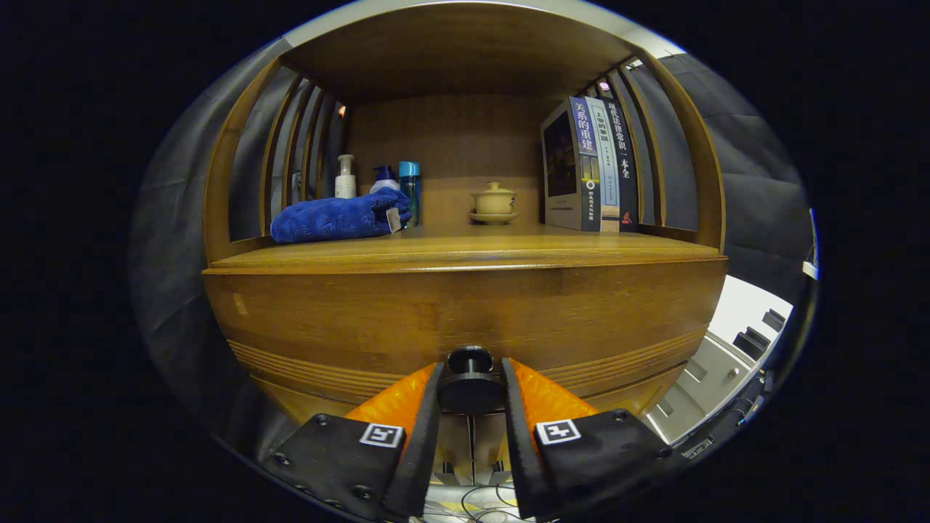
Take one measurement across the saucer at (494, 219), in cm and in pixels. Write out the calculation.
Actual size ≈ 7.5 cm
Edges: (472, 218), (514, 218)
Size in pixels = 514 − 472 = 42 px
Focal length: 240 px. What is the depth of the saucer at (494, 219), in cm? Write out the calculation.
Depth = focal length × actual size ÷ size in pixels = 240 × 7.5 ÷ 42 = 42.9 cm
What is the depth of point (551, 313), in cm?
14.8
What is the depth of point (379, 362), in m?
0.150
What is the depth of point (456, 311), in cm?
14.4
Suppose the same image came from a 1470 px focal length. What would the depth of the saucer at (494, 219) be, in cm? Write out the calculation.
Depth = focal length × actual size ÷ size in pixels = 1470 × 7.5 ÷ 42 = 262.5 cm
